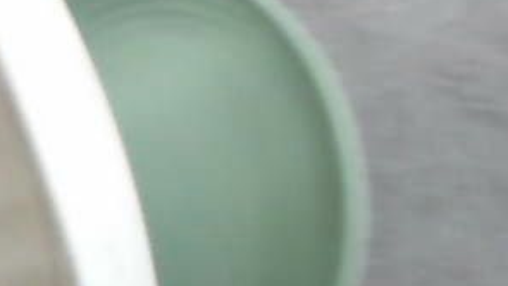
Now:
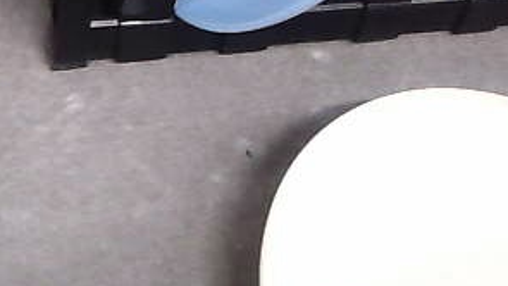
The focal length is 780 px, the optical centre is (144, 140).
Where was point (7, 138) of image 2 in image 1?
out of view
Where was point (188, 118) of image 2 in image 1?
out of view
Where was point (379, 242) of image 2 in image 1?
out of view
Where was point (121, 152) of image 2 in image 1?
out of view
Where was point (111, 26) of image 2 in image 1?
out of view
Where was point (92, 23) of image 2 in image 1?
out of view
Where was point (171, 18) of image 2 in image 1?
out of view
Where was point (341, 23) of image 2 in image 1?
out of view
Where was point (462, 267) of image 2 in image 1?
out of view
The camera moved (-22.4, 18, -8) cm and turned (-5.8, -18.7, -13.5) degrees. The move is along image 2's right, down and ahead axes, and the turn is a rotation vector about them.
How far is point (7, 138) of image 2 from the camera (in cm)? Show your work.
Match in image 1: out of view, so can't triangulate
Estimated depth ≈ 32.7 cm
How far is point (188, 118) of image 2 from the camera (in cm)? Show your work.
Match in image 1: out of view, so can't triangulate
Estimated depth ≈ 34.8 cm
